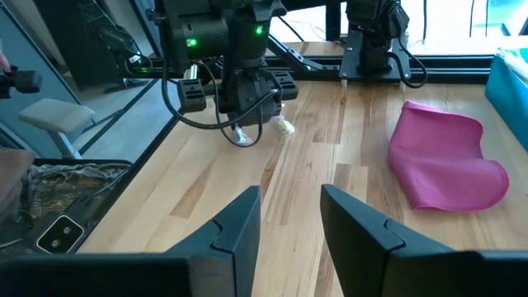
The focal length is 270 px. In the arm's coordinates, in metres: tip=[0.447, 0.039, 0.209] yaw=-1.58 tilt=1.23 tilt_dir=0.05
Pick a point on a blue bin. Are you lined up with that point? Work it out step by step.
Blue bin: pixel (506, 89)
Going straight down, the gripper lands: below the image
Error right in the image ≈ 0.312 m
Error up in the image ≈ 0.281 m
Image right, in the arm's axes = (cos(yaw), sin(yaw)) = (cos(-1.58), sin(-1.58)) = (-0.009, -1.000)
Image up, in the arm's axes = (-sin(yaw), cos(yaw)) = (1.000, -0.009)
Move = error right * image right + error up * image up = 0.312 * (-0.009, -1.000) + 0.281 * (1.000, -0.009) = (0.278, -0.315) m
Goal = tip + move = (0.447, 0.039) + (0.278, -0.315) = (0.725, -0.276) m
Distance to move = sqrt(0.278^2 + (-0.315)^2) = 0.420 m
Lined up (within 0.02 m)? 0.420 >= 0.02, so no
